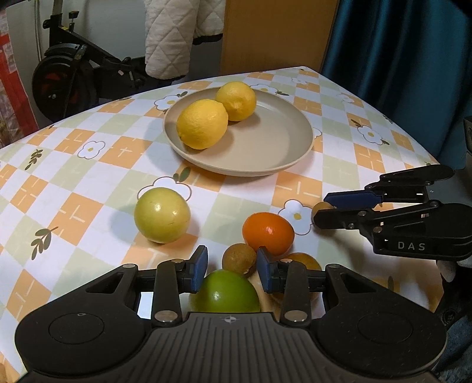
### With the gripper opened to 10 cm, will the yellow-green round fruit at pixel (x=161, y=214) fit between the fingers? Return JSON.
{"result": true}

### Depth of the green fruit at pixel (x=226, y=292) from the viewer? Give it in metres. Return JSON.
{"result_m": 0.126}

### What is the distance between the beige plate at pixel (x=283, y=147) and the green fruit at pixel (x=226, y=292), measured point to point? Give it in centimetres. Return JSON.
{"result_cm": 21.0}

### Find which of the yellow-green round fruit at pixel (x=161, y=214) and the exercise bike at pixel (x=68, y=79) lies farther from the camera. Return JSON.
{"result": "exercise bike"}

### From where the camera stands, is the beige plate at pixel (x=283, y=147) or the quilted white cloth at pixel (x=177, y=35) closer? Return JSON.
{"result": "beige plate"}

